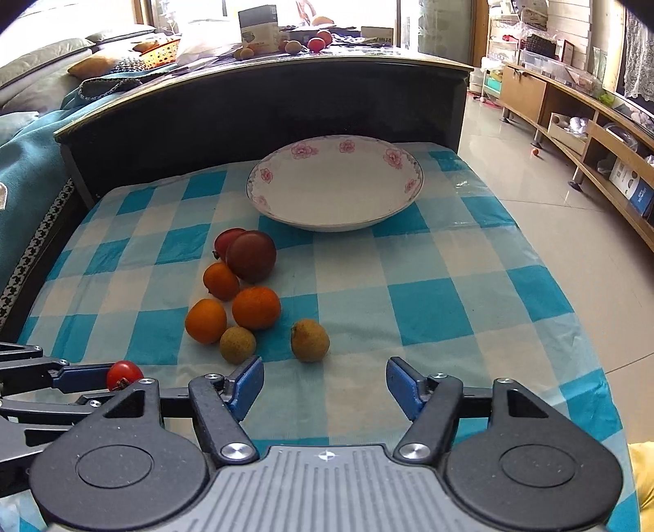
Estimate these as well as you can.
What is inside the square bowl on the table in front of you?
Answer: The bowl is oval, and it's empty.
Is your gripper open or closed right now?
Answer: Your gripper is open.
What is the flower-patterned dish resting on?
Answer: The checked tablecloth
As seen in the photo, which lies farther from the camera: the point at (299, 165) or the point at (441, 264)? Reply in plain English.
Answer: The point at (299, 165) is deeper.
